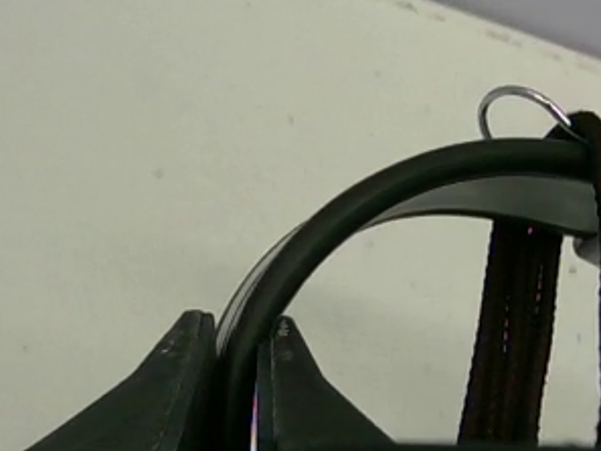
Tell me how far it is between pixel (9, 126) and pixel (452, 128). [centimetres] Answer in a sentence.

The Euclidean distance from pixel (9, 126) to pixel (452, 128) measures 28.6 centimetres.

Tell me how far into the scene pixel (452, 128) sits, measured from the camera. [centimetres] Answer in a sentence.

The distance between the lens and pixel (452, 128) is 54.0 centimetres.

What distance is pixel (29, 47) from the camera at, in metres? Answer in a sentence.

The camera sees pixel (29, 47) at a depth of 0.503 metres.

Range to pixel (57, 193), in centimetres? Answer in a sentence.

The estimated depth of pixel (57, 193) from the camera is 44.7 centimetres.

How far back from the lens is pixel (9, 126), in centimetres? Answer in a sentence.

Relative to the camera, pixel (9, 126) sits at a depth of 46.5 centimetres.

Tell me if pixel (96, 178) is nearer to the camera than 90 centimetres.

Yes.

